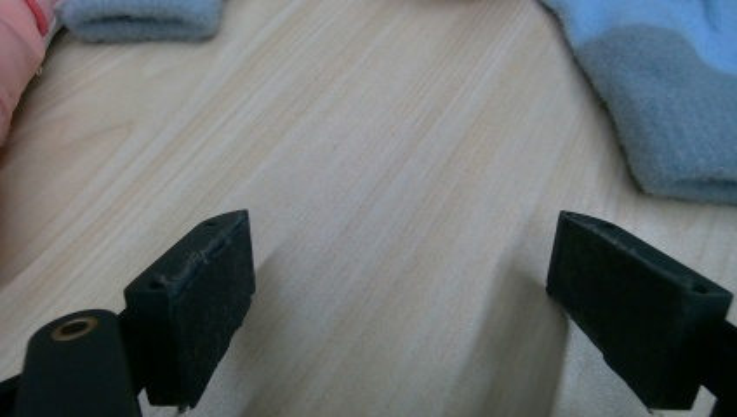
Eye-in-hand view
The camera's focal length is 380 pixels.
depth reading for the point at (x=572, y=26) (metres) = 0.15
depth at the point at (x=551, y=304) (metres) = 0.10
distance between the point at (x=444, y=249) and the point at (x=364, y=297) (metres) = 0.03
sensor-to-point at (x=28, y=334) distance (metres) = 0.10
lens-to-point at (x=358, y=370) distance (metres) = 0.09
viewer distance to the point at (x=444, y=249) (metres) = 0.11
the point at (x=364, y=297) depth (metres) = 0.10
